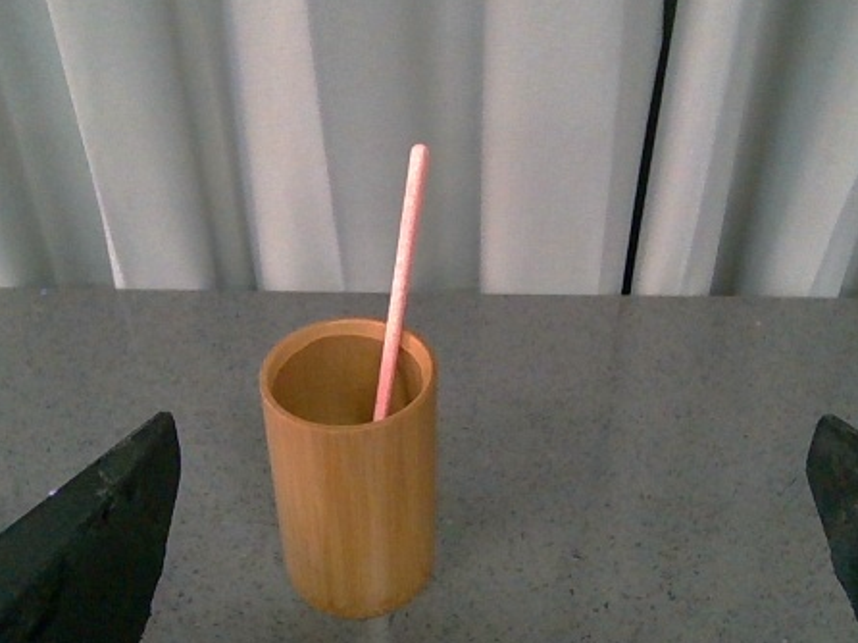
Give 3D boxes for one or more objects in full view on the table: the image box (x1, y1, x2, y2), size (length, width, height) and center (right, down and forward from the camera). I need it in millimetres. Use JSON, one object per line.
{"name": "orange cup", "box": [260, 318, 437, 618], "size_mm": [77, 76, 128], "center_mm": [-37, 77, 386]}

